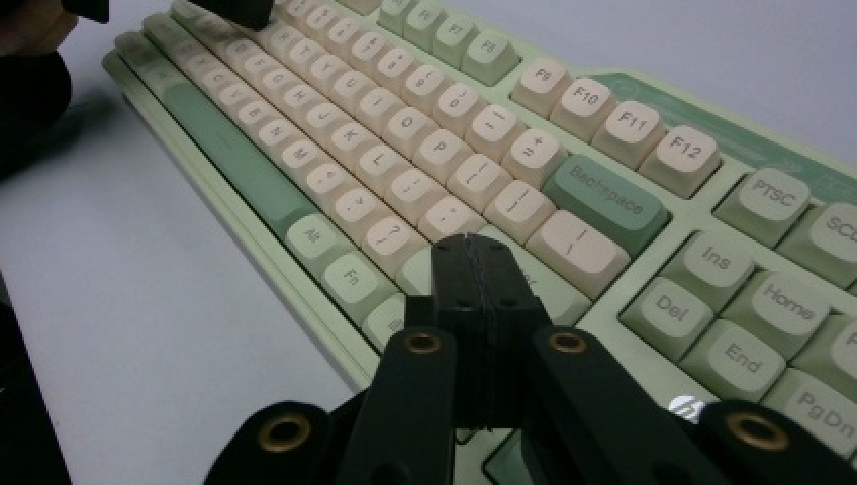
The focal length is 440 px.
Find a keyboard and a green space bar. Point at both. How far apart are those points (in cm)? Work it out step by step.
Keyboard: pixel (372, 128), depth ≈ 18.1 cm
Green space bar: pixel (277, 201), depth ≈ 16.7 cm
Gap across the image ≈ 4.7 cm
Depth gap = 18.1 − 16.7 = 1.4 cm
Total distance = √(gap across the image² + depth gap²) = √(4.7² + 1.4²) = 4.9 cm
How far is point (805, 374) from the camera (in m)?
0.107
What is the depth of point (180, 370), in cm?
16.7
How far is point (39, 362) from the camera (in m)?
0.180
